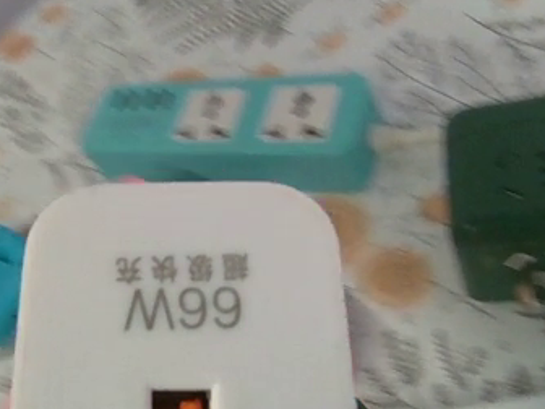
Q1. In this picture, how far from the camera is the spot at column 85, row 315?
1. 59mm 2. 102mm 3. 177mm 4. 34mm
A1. 1. 59mm

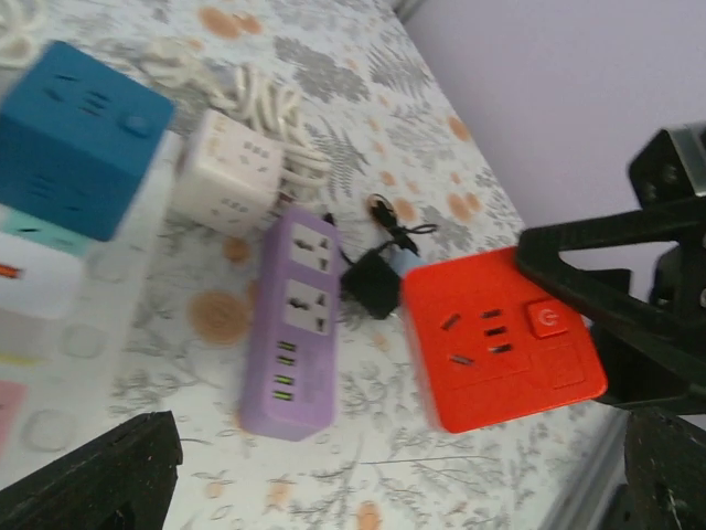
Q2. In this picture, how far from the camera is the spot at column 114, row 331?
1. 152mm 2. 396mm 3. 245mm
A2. 3. 245mm

